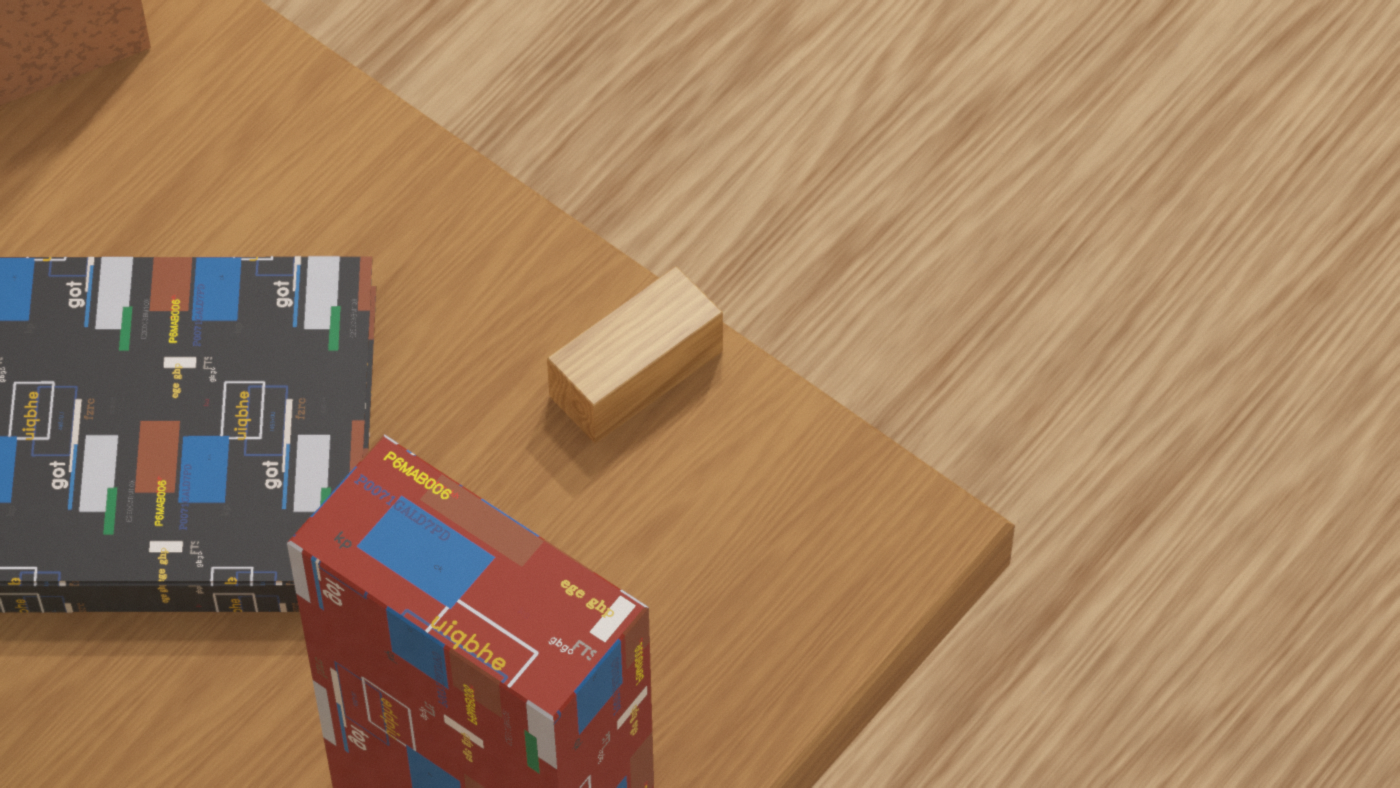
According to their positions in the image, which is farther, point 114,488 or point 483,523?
point 114,488

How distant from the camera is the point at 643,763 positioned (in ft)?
3.768

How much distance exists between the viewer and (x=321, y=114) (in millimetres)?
1366

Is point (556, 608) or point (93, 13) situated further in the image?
point (93, 13)

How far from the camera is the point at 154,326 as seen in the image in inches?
51.25

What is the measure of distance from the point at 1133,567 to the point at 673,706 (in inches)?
37.69

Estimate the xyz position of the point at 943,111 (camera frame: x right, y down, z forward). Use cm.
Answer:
(13.8, -16.0, 233.1)

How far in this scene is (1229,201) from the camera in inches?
90.51

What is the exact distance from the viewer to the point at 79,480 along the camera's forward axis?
1.273 m

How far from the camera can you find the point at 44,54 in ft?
4.447

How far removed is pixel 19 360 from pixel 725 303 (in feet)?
3.273

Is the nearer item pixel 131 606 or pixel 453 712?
pixel 453 712

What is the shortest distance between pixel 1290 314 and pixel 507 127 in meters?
0.452

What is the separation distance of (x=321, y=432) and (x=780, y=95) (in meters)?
1.083

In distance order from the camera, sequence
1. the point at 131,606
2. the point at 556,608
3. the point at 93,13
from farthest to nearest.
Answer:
1. the point at 93,13
2. the point at 131,606
3. the point at 556,608

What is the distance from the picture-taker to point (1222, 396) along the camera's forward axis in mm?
2234

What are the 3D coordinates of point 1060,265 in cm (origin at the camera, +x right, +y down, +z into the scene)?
(20.0, -7.1, 227.8)

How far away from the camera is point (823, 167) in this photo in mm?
2312

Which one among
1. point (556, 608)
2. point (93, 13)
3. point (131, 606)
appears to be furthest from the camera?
point (93, 13)

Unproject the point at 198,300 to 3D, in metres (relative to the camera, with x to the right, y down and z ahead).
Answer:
(-0.160, -0.030, 1.307)

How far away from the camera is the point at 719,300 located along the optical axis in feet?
7.436

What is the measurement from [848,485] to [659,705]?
0.097 meters

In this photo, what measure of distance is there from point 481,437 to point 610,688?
23.0 centimetres
